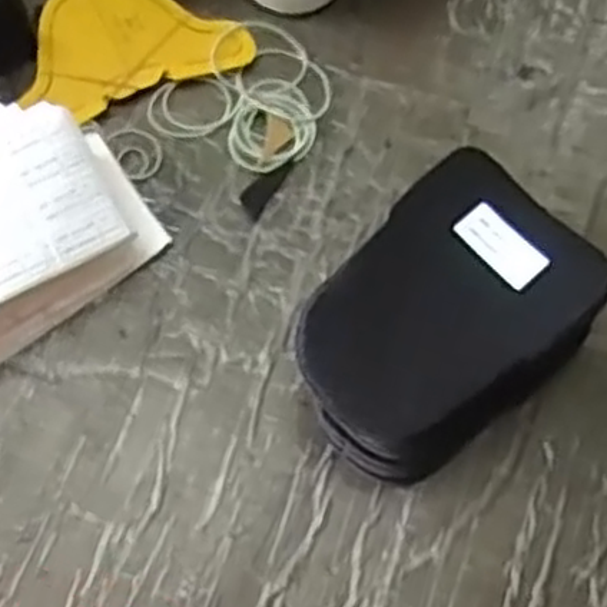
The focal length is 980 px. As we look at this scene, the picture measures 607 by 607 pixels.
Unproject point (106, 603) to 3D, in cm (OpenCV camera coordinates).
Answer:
(-9.3, 14.1, 46.8)

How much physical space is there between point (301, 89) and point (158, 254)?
132 mm

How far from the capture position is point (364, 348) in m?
0.442

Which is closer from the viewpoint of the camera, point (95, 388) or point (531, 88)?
point (95, 388)

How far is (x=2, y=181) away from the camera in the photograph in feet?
1.597

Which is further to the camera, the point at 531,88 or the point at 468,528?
the point at 531,88

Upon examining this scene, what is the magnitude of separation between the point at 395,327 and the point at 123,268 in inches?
6.21

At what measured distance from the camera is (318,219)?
21.41 inches

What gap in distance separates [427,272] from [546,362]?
102 mm

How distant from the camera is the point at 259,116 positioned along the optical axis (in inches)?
21.99

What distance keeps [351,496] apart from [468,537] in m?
0.058

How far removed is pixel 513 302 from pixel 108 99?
0.254 metres

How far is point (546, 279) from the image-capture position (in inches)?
17.97

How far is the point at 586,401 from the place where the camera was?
0.522m

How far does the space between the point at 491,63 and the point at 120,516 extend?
0.333m

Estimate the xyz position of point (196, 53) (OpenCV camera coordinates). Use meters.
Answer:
(-0.062, -0.146, 0.562)

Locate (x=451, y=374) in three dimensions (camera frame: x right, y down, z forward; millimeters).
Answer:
(64, 30, 443)

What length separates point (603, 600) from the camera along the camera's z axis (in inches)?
19.22

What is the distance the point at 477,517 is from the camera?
0.496 meters

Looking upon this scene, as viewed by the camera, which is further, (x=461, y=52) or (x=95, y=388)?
(x=461, y=52)

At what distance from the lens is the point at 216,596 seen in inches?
18.62
